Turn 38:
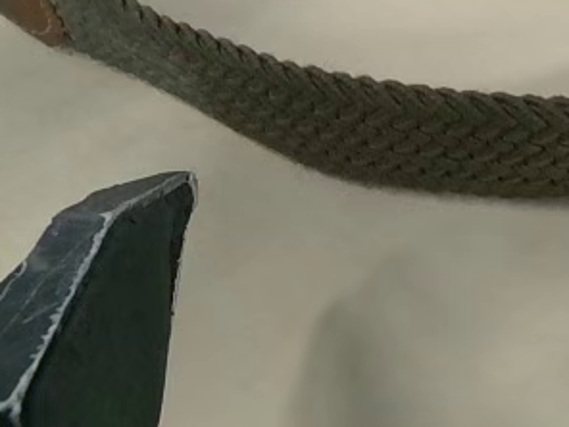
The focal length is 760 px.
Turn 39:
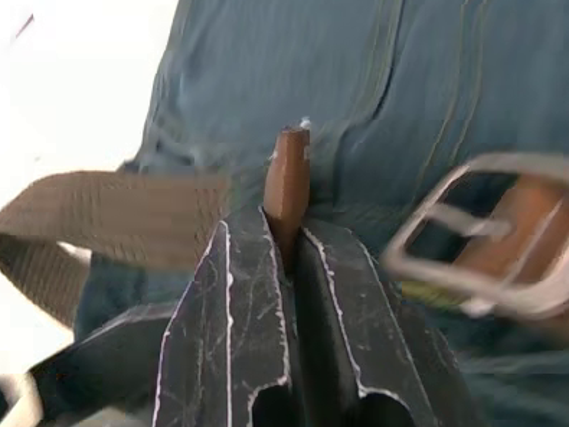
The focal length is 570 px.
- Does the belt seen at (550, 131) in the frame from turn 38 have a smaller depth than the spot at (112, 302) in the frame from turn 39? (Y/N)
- Y.
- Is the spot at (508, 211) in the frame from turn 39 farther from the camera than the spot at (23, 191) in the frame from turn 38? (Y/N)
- N.
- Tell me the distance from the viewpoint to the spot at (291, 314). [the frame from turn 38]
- 5.2 inches.
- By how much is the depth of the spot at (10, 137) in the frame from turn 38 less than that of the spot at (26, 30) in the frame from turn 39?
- 15.3 inches.
